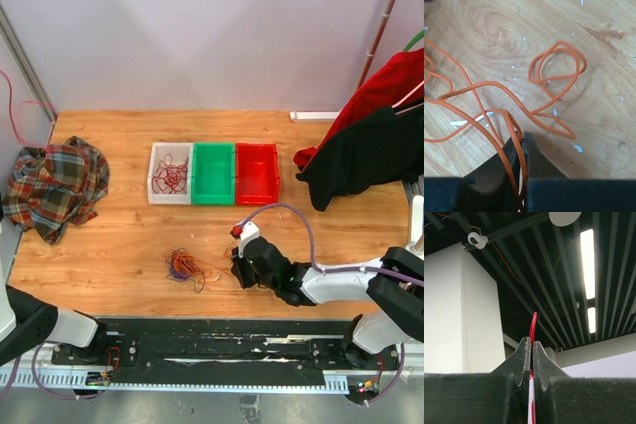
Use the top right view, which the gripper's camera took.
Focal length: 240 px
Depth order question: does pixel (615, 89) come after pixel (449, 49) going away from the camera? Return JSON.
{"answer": false}
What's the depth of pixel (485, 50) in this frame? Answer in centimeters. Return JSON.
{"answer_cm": 16.0}
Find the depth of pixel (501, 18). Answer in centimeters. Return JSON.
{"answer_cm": 15.8}
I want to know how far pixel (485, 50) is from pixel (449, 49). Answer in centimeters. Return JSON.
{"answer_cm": 2.6}
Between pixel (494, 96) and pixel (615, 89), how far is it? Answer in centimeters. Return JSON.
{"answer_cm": 7.7}
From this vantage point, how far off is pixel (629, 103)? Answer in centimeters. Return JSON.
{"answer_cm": 14.1}
